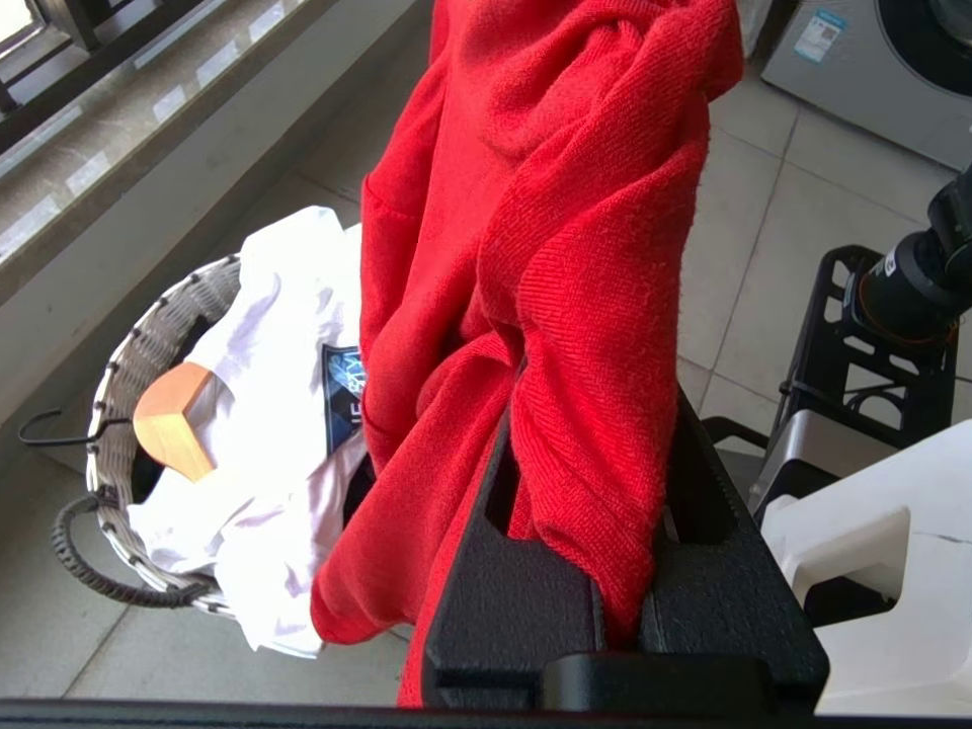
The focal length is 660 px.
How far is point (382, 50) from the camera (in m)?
1.31
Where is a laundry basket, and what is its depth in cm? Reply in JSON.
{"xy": [200, 297], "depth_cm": 69.2}
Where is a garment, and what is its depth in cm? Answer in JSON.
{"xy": [245, 524], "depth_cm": 57.5}
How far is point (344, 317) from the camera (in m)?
0.68
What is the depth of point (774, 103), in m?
1.54
